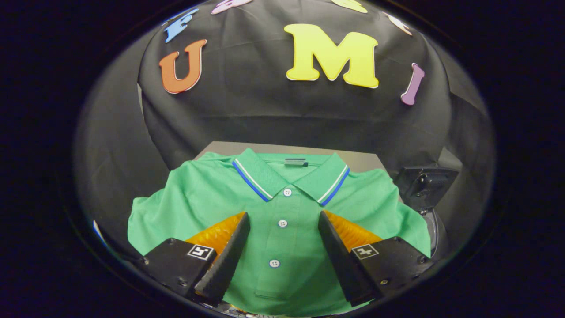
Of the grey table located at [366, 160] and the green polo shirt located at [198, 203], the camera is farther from the grey table.
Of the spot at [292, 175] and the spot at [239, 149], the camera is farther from the spot at [239, 149].
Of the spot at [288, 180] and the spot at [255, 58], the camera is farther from the spot at [255, 58].
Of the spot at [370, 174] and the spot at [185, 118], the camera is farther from the spot at [185, 118].
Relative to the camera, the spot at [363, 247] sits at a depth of 6.7 centimeters.
